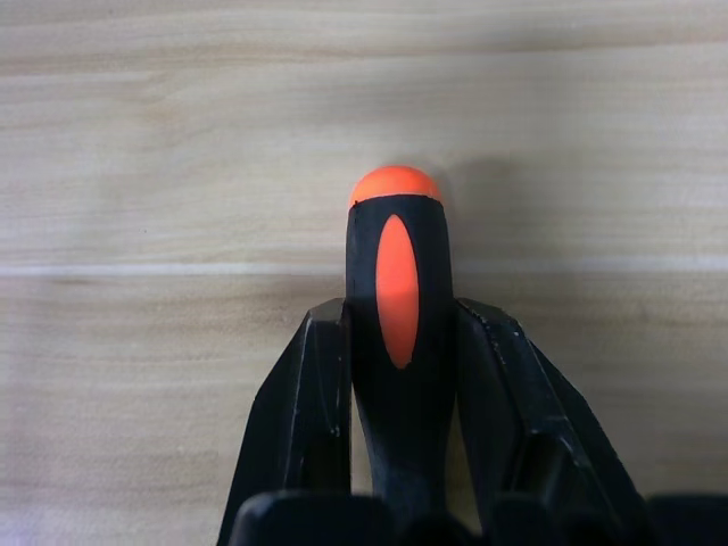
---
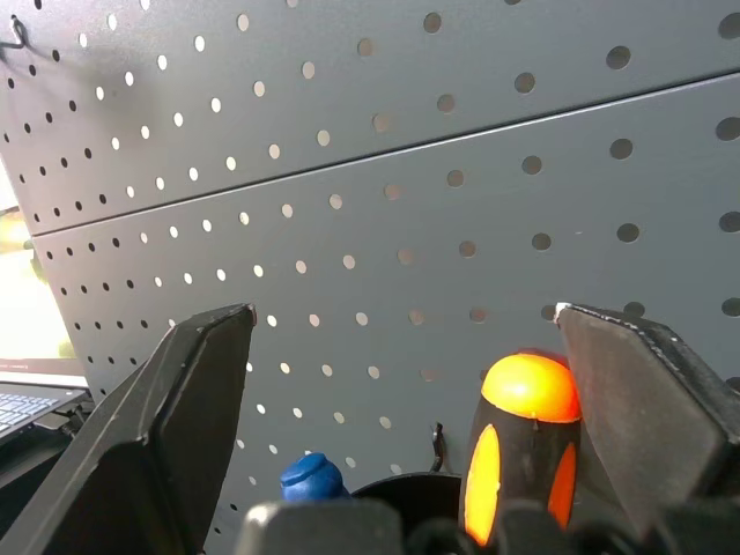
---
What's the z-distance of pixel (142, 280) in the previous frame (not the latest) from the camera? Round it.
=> 12 cm
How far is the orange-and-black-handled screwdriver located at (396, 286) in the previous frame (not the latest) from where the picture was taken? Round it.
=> 9 cm
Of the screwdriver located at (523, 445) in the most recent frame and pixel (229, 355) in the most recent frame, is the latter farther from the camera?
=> No
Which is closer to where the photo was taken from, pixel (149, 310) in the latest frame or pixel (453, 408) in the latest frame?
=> Pixel (453, 408) in the latest frame
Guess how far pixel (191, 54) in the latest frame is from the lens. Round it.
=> 19 cm
